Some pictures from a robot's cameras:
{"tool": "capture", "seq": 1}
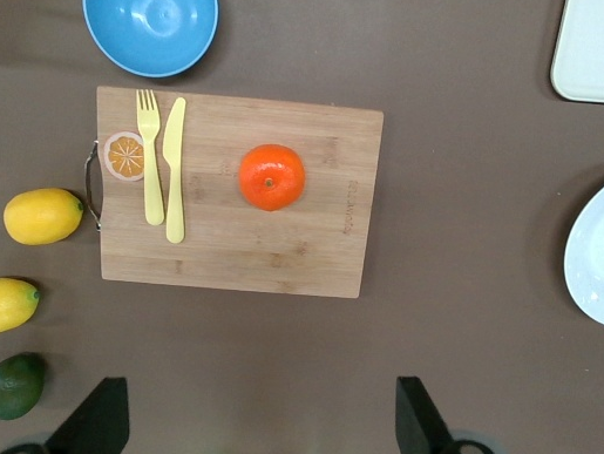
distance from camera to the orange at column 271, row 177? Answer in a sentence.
Its depth is about 48.2 centimeters.
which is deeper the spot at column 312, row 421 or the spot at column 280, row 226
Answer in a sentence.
That's the spot at column 312, row 421.
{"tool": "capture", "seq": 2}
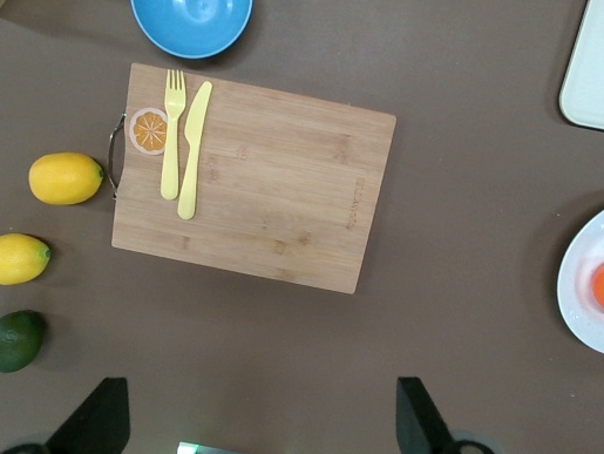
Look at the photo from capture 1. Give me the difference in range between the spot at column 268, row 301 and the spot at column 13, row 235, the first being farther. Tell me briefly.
Something like 9.2 centimeters.
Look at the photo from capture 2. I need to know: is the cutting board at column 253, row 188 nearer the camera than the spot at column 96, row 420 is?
No.
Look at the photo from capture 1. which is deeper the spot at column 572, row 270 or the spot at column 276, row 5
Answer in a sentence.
That's the spot at column 572, row 270.
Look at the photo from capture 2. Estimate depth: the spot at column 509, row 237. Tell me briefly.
60.4 centimeters from the camera.
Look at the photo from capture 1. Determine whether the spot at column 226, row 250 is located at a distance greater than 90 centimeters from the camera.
No.
